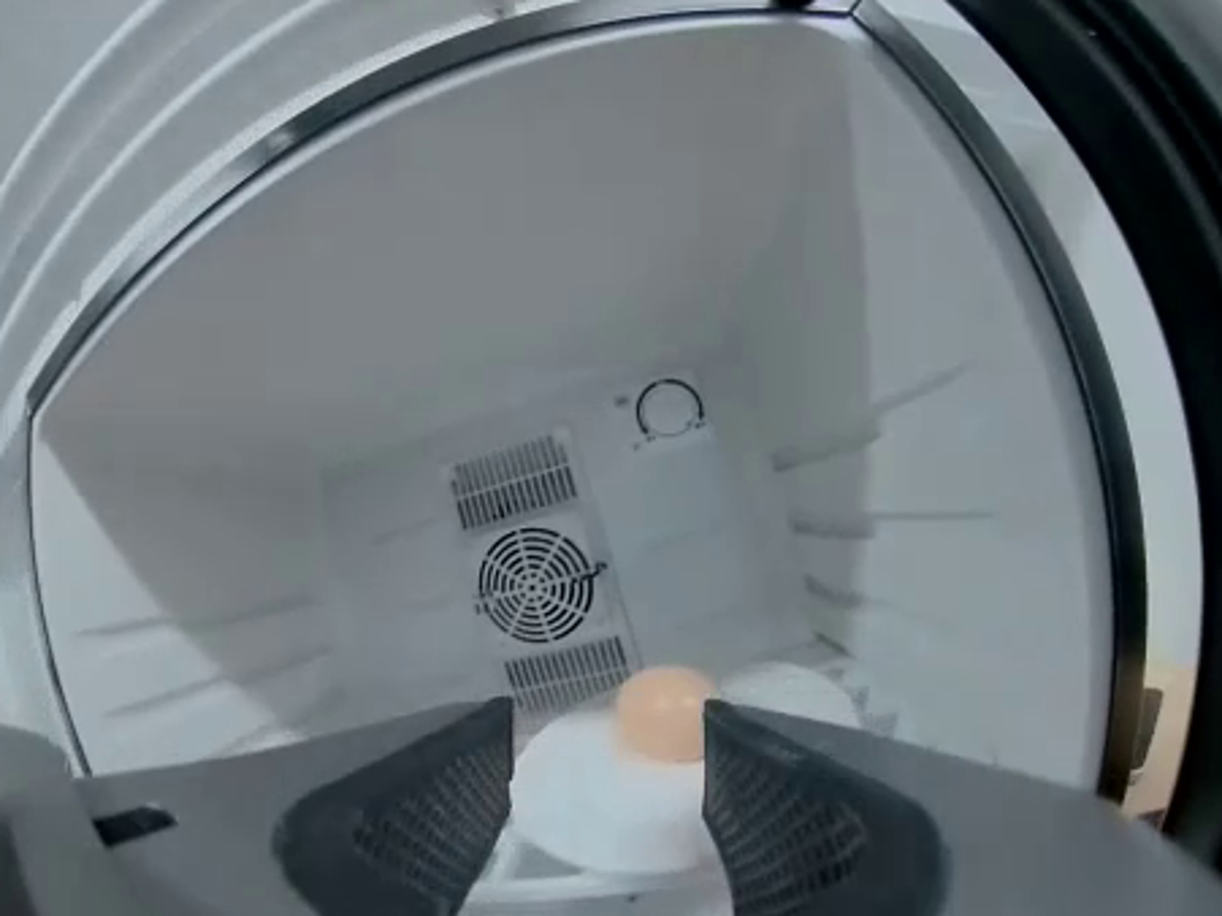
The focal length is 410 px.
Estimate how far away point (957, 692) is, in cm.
11.5
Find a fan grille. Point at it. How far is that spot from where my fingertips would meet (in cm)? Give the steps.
Where the fingertips would meet: pixel (586, 691), depth ≈ 10.7 cm
Fan grille: pixel (535, 584), depth ≈ 27.5 cm
Forward = object depth - fingertip depth = 27.5 - 10.7 = 16.8 cm
Right of the fingertips ≈ -4.6 cm
Down from the fingertips ≈ 0.5 cm
Straight-line distance = sqrt(forward^2 + right^2 + down^2) = sqrt(16.8^2 + (-4.6)^2 + 0.5^2) = 17.4 cm
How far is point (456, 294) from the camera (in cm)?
15.5
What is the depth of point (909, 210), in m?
0.083
